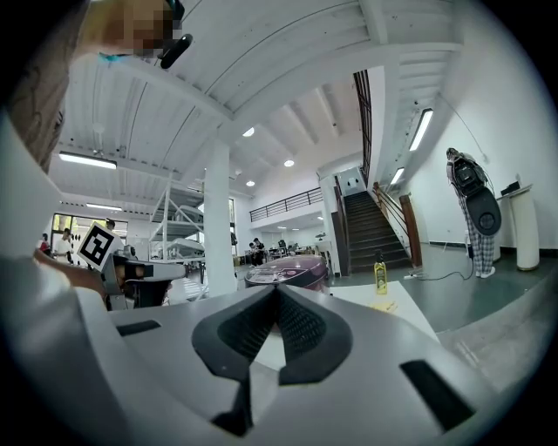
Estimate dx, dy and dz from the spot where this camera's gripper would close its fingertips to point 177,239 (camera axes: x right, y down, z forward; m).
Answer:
(-1.161, 0.150, 1.198)

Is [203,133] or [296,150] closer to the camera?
[203,133]

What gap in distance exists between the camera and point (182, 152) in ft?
6.452

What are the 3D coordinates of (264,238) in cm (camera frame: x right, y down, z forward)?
(-92.9, 113.4, 887.5)

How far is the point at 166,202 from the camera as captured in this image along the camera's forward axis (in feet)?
3.899

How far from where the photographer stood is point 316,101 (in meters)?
4.282

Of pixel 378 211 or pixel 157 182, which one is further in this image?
pixel 378 211

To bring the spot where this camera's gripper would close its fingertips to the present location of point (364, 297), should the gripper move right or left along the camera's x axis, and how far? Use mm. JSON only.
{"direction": "right", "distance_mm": 406}

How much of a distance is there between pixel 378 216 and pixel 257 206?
6.818 m

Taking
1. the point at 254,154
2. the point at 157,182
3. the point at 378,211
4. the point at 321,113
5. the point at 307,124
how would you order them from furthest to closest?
1. the point at 254,154
2. the point at 307,124
3. the point at 321,113
4. the point at 378,211
5. the point at 157,182

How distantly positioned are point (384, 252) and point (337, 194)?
267.3 cm

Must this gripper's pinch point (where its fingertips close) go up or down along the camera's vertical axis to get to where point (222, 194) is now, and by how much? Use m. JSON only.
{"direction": "up", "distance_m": 0.400}

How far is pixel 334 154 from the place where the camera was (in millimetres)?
6412

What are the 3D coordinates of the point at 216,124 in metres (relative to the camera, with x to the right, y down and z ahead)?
(-0.931, -1.477, 1.618)

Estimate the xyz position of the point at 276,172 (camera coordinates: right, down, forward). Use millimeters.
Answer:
(-94, -3235, 8267)

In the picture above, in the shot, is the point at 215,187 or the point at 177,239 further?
the point at 215,187

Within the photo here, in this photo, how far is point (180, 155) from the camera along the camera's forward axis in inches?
79.94

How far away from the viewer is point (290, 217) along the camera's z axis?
7.432 meters

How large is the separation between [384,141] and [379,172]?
5.037 feet

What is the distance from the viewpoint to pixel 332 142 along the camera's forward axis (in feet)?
20.936

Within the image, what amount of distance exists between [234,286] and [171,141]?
2.494 m

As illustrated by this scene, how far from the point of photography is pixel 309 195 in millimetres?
7128

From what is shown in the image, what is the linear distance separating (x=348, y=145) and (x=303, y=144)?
2.461 metres

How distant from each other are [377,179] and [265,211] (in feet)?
20.370

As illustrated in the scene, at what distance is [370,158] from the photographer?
3549mm

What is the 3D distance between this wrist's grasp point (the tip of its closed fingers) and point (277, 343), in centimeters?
36.8

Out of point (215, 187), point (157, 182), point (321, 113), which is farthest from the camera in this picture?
point (321, 113)
